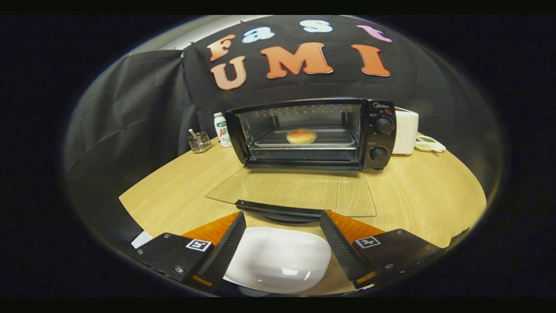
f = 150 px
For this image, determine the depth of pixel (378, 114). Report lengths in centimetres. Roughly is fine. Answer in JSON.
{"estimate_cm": 21}
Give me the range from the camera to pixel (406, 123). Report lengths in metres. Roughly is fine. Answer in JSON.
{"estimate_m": 0.28}
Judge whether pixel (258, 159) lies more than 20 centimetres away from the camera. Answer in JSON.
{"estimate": true}
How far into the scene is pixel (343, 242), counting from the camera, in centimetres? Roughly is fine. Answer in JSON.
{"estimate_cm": 8}
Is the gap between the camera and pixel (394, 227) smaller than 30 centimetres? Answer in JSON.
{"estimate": true}
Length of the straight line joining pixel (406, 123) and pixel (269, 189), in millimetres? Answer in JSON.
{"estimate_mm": 404}
